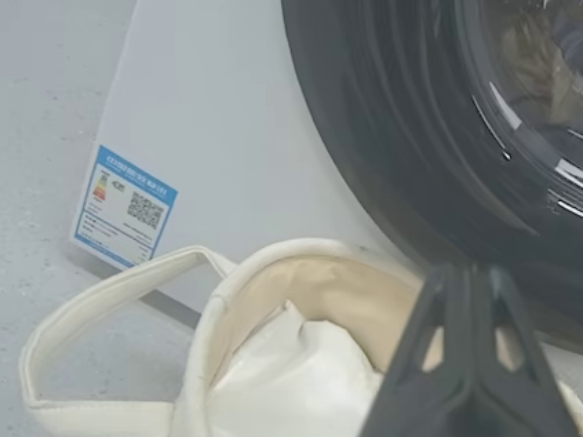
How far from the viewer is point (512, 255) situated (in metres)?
0.436

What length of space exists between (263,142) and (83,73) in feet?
1.474

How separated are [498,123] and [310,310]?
0.211 meters

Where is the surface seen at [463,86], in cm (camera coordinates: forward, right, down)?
(43.8, 11.1, -8.8)

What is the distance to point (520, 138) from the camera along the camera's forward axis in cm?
45.5

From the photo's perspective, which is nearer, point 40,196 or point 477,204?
point 477,204

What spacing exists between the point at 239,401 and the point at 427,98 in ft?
0.856

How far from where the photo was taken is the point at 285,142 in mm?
509

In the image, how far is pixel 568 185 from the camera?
17.99 inches

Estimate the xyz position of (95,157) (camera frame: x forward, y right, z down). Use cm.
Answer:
(58.9, -14.7, -4.8)

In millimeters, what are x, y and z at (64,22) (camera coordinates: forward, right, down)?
(954, -276, -247)

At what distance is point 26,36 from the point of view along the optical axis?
0.906m

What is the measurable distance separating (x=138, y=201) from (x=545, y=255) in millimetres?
332

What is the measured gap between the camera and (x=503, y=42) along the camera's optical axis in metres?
0.437

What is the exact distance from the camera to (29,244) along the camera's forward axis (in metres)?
0.688

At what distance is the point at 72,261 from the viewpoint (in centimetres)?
68.5

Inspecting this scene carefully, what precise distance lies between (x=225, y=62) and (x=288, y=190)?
0.341 ft

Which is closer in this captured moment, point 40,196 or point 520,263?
point 520,263

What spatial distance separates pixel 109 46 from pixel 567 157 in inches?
26.60

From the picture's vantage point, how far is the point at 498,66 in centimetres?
44.6
